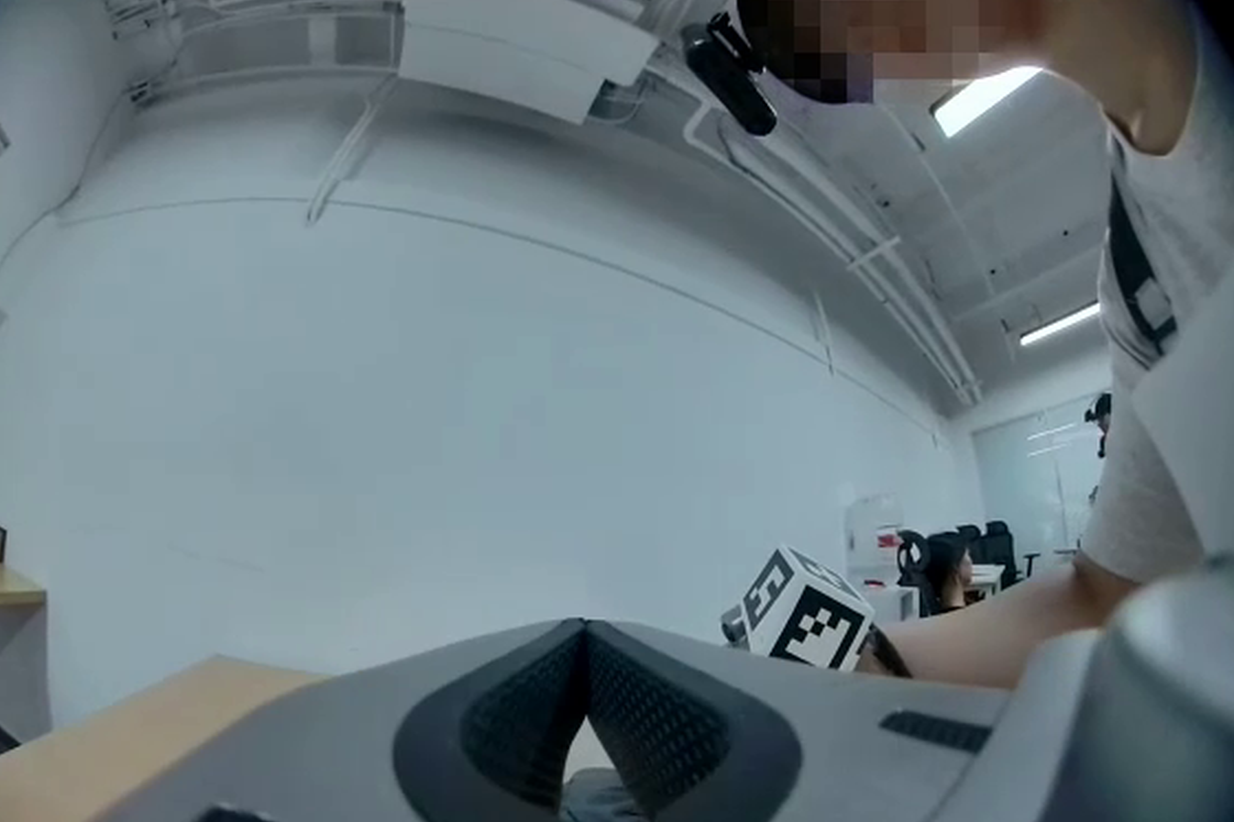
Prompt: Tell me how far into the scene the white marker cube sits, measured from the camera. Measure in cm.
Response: ~17.8 cm

